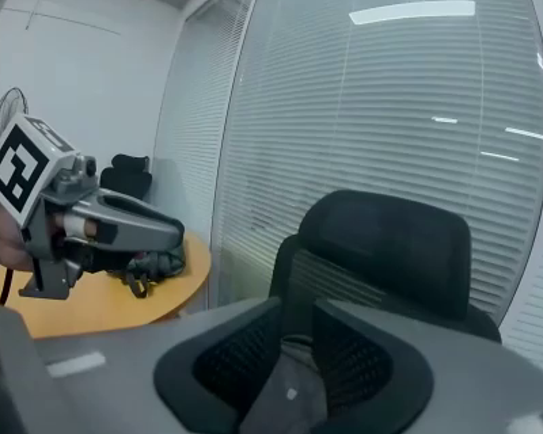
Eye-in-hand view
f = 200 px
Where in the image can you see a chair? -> (390, 244)
